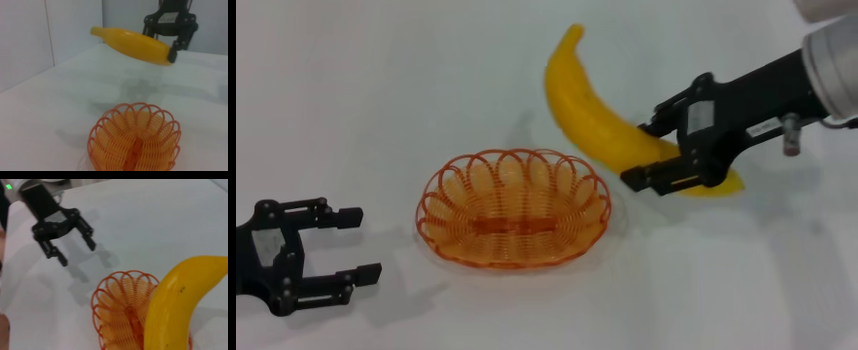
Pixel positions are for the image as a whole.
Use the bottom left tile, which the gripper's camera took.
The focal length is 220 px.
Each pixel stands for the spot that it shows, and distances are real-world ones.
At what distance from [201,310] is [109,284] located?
0.159 m

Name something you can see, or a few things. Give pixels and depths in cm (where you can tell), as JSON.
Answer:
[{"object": "basket", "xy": [119, 311], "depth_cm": 36.0}, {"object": "banana", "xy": [171, 311]}]

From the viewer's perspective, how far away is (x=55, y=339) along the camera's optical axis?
1.150ft

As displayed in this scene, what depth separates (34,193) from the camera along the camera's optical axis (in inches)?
14.13

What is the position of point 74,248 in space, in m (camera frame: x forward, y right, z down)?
(0.503, -0.097, -0.039)

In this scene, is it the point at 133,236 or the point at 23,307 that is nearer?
the point at 23,307

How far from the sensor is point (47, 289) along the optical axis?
426 millimetres

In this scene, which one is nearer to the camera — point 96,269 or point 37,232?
point 37,232

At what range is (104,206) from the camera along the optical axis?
2.012ft

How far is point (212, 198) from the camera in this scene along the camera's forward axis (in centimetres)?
58.6

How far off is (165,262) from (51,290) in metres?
0.234

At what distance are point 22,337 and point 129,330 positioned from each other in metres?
0.177

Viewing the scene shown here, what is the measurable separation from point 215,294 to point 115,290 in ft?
0.572

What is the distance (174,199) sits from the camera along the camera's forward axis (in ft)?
1.978

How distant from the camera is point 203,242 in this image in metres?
0.472

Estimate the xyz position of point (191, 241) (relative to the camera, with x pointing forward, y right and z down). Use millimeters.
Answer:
(478, 166, -52)

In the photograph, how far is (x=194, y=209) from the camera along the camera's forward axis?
559 mm

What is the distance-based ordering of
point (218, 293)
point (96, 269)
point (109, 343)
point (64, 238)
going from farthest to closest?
point (64, 238), point (96, 269), point (218, 293), point (109, 343)
